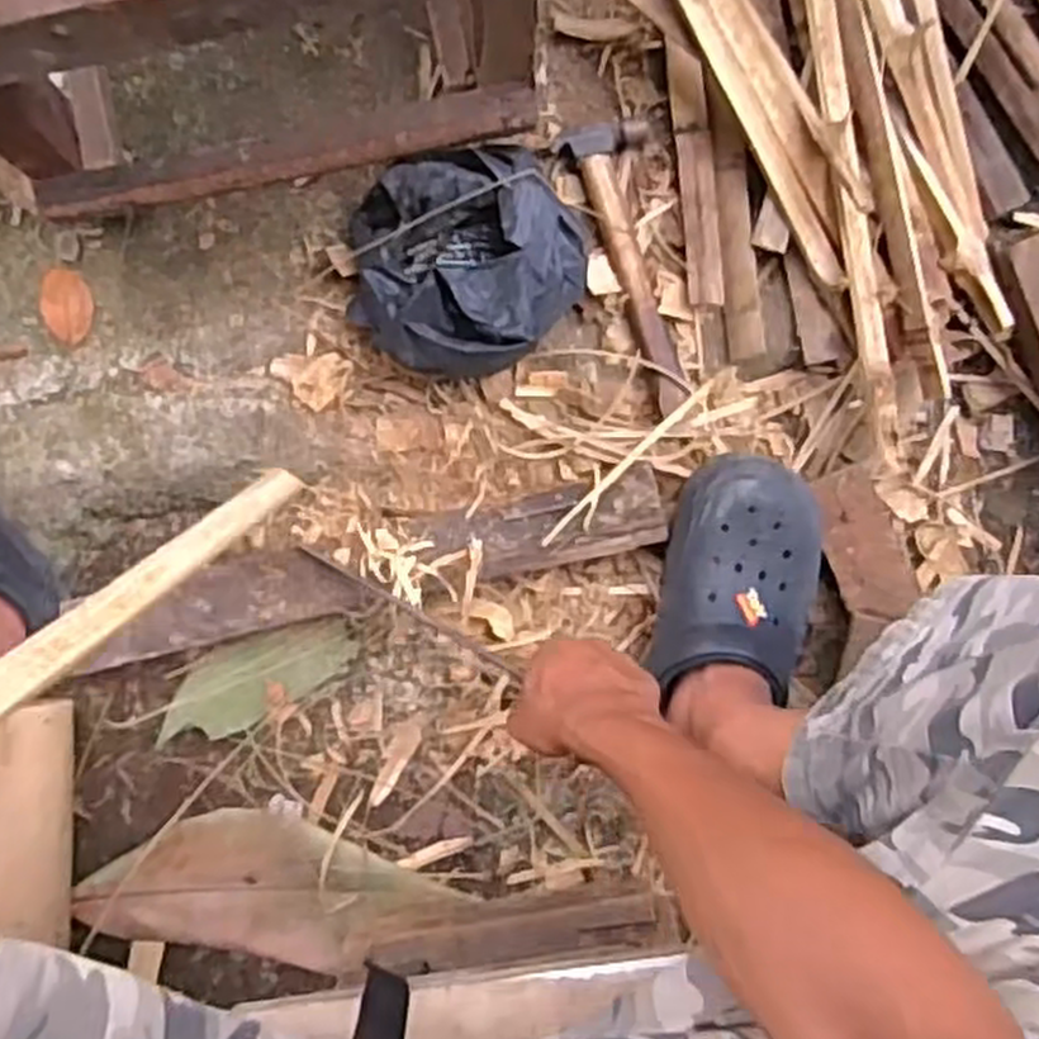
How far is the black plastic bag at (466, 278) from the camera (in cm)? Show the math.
Opposite edges: (351, 260), (587, 260)
True size ≈ 17.7 cm
Size in the image = 587 - 351 = 236 px
Focal length ≈ 1010 px
Distance = focal length · true size / size in the image = 1010 · 17.7 / 236 = 75.8 cm
